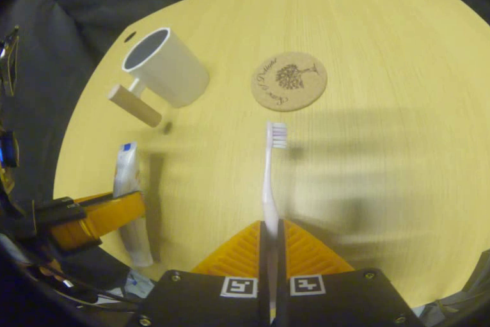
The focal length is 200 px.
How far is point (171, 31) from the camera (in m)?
0.16
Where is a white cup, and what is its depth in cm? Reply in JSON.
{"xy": [160, 63], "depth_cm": 16.1}
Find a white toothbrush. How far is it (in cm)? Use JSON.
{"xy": [277, 128], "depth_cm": 14.8}
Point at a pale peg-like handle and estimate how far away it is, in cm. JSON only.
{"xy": [124, 98], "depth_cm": 14.8}
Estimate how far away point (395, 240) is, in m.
0.12
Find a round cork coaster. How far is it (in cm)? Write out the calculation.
Location: (288, 79)
Edges: (251, 81), (326, 81)
Size in pixels = 326 − 251 = 75 px
True size ≈ 7.7 cm
Depth = focal length × true size / size in pixels = 200 × 7.7 / 75 = 20.5 cm
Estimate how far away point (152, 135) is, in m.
0.23
